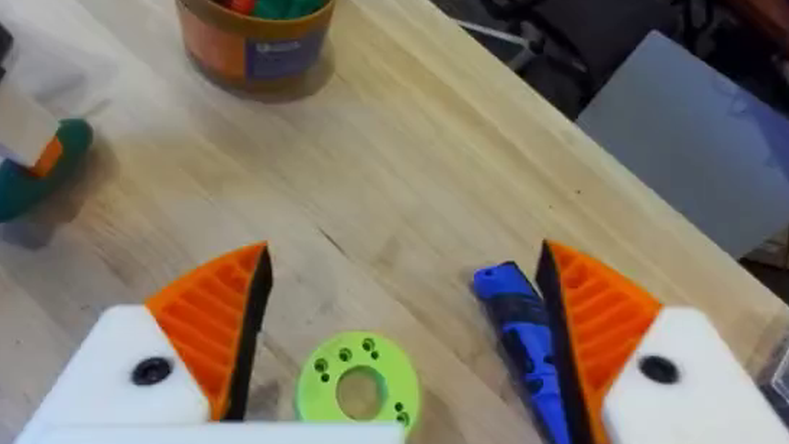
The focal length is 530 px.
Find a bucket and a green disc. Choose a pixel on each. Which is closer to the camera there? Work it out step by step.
Bucket: at (253, 52), depth ≈ 42.9 cm
Green disc: at (356, 350), depth ≈ 38.3 cm
Depths: 38.3 < 42.9
Answer: green disc
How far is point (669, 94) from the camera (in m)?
1.357
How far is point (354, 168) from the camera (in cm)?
48.5
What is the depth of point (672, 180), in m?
1.489
